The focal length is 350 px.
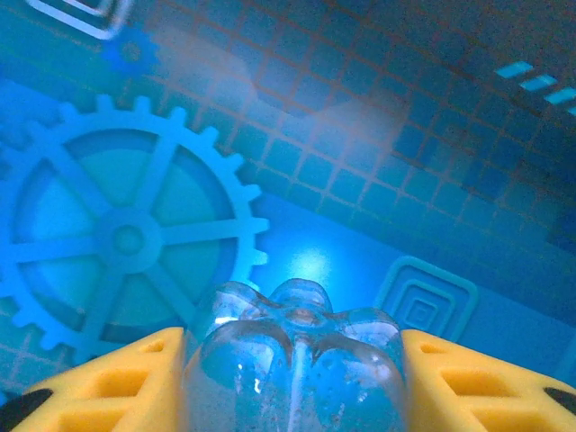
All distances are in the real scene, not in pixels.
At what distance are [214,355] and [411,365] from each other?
0.133 ft

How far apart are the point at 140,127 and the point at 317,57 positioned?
192 mm

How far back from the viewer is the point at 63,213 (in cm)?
35.3

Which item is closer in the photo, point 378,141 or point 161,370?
point 161,370

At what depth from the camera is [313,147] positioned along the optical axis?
0.371 m

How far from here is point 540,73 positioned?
1.251 ft

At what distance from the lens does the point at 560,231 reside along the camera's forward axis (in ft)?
1.334

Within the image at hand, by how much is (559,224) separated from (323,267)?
0.281 m

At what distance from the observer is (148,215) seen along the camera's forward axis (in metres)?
0.362

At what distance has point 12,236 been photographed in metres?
0.350

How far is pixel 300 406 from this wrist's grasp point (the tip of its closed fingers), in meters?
0.025

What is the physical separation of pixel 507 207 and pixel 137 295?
0.420 m

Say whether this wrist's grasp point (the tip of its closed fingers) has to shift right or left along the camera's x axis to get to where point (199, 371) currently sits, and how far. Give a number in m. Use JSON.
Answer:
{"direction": "left", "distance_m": 0.019}

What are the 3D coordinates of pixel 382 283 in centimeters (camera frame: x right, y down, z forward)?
(10.5, 7.2, 39.5)

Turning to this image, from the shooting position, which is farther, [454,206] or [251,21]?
[454,206]

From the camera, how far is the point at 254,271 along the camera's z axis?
0.380 meters

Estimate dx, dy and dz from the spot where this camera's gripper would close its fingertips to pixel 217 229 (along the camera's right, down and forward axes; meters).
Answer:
(-0.077, -0.024, 0.278)

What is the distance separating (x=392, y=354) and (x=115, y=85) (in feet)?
1.201

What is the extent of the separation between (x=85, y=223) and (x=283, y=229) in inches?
7.94

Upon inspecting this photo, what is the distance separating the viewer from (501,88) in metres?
0.380

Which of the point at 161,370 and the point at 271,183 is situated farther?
the point at 271,183

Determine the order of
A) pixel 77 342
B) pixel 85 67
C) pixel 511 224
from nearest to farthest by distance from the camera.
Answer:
pixel 85 67
pixel 77 342
pixel 511 224

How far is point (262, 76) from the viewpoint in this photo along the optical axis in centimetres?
35.6

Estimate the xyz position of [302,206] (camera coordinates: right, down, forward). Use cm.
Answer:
(1.4, -1.4, 37.7)

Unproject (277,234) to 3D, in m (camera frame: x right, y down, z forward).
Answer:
(-0.013, 0.016, 0.378)

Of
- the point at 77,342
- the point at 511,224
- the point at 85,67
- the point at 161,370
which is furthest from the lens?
the point at 511,224

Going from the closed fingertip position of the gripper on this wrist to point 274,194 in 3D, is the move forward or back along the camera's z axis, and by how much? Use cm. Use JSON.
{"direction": "forward", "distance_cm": 28.0}
